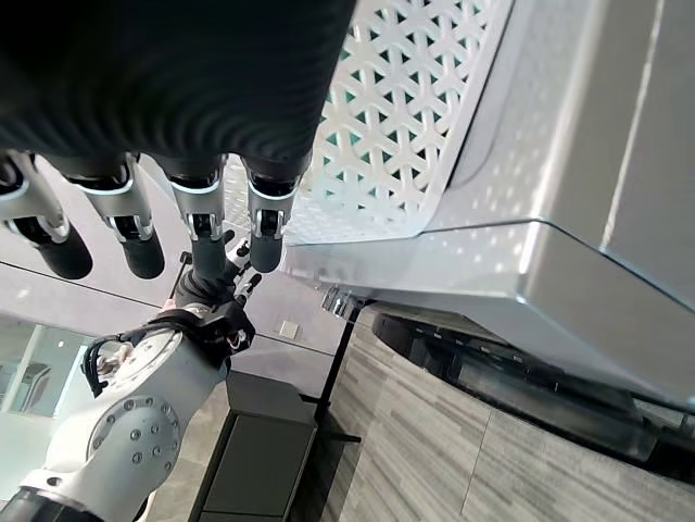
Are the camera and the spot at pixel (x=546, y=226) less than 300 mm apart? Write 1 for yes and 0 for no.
1
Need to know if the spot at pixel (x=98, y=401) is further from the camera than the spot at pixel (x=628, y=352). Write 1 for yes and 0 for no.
1
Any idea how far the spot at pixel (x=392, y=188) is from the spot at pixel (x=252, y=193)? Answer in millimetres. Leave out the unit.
69
